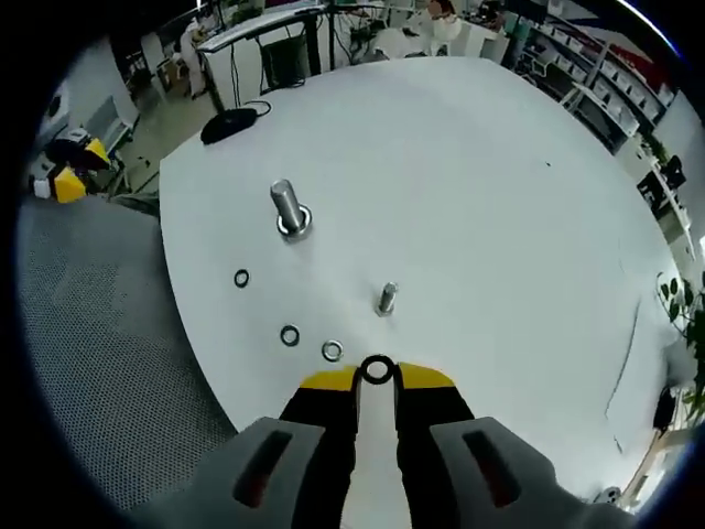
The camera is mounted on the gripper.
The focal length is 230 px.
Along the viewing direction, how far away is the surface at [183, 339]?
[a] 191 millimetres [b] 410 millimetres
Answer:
[a] 191 millimetres
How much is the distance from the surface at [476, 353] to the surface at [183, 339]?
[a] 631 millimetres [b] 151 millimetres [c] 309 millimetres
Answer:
[c] 309 millimetres
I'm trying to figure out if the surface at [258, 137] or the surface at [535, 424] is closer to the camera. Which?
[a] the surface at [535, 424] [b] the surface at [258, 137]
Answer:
[a] the surface at [535, 424]
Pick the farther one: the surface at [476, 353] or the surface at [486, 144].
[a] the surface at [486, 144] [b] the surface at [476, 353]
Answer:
[a] the surface at [486, 144]
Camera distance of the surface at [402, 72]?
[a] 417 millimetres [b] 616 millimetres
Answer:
[a] 417 millimetres
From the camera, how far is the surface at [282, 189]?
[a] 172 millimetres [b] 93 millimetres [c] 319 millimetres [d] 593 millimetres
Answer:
[a] 172 millimetres
